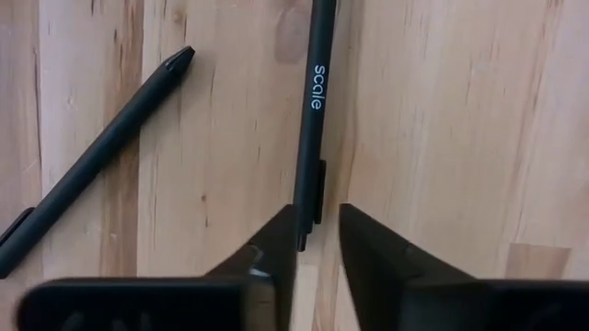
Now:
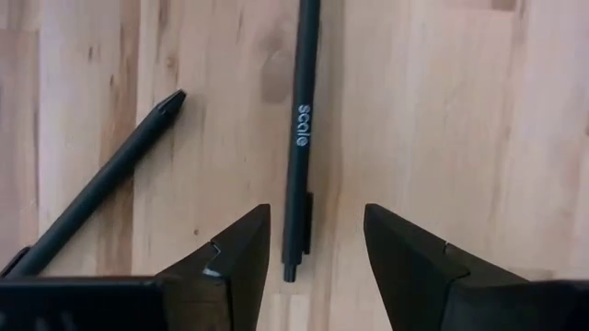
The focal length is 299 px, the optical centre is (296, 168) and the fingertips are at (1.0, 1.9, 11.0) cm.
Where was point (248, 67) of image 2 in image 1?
[262, 22]
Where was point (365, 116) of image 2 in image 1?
[383, 80]
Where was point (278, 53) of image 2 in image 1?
[294, 9]
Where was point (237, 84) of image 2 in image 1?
[249, 41]
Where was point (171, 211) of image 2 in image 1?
[178, 174]
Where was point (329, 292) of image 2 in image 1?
[338, 264]
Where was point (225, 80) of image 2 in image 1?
[236, 37]
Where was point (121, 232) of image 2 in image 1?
[126, 195]
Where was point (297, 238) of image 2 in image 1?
[308, 206]
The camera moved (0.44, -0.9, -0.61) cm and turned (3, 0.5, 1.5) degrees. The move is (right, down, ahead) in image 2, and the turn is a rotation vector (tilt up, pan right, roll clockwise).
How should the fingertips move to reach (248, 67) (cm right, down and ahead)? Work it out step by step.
In image 1: (262, 22)
Lens distortion: small
Without the rotation = (262, 22) rotated by (-3, -0.5, -1.5) degrees = (257, 42)
Disparity in y = 42 - 67 = -25 px
Pixels from centre = 42 - 168 = -126 px
Depth = (focal length · move down - pixels from centre · move ahead) / disparity = (299 · (-0.9) - (-126) · (-0.61)) / (-25) = (-269.1 - 76.86) / (-25) = -345.96 / (-25) = 13.8 cm
Right of the camera = (x - centre x) · depth / focal length = (248 - 296) · 13.8 / 299 = -2.2 cm
Down from the camera = (y - centre y) · depth / focal length = (67 - 168) · 13.8 / 299 = -4.7 cm
Offset = (right, down, depth) - fingertips = (-2.2, -4.7, 13.8) - (1.0, 1.9, 11.0) = (-3.2, -6.6, 2.8) cm
Between the fingers? no
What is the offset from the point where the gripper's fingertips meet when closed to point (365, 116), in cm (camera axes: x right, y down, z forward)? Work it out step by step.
In image 1: (383, 80)
Lens distortion: small
Without the rotation = (383, 80) rotated by (-3, -0.5, -1.5) degrees = (377, 95)
Disparity in y = 95 - 116 = -21 px
Pixels from centre = 95 - 168 = -73 px
Depth = (focal length · move down - pixels from centre · move ahead) / disparity = (299 · (-0.9) - (-73) · (-0.61)) / (-21) = (-269.1 - 44.53) / (-21) = -313.63 / (-21) = 14.9 cm
Right of the camera = (x - centre x) · depth / focal length = (365 - 296) · 14.9 / 299 = 3.4 cm
Down from the camera = (y - centre y) · depth / focal length = (116 - 168) · 14.9 / 299 = -2.6 cm
Offset = (right, down, depth) - fingertips = (3.4, -2.6, 14.9) - (1.0, 1.9, 11.0) = (2.4, -4.5, 3.9) cm
Between the fingers? no
